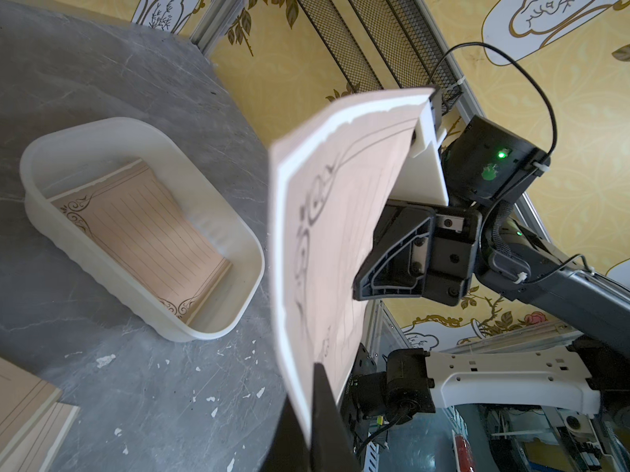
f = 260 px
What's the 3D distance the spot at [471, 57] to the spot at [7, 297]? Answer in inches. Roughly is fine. 29 inches
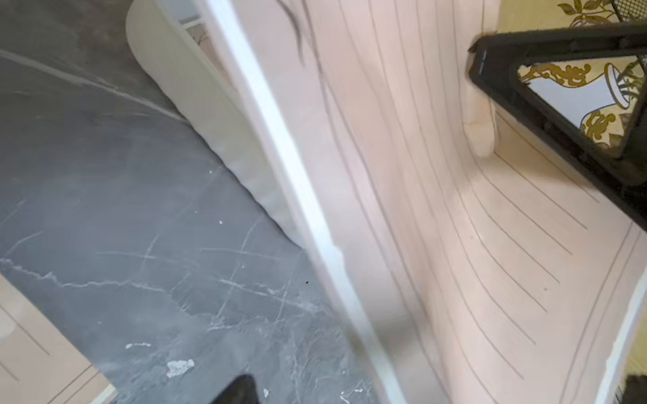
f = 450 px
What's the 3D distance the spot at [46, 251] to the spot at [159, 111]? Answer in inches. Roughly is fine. 4 inches
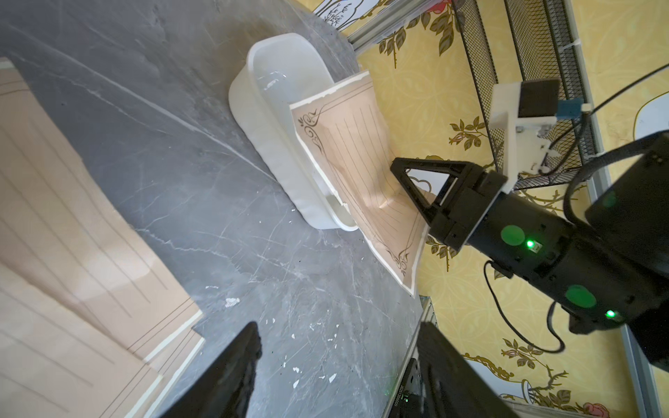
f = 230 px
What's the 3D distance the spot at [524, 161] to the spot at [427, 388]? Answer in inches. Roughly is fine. 7 inches
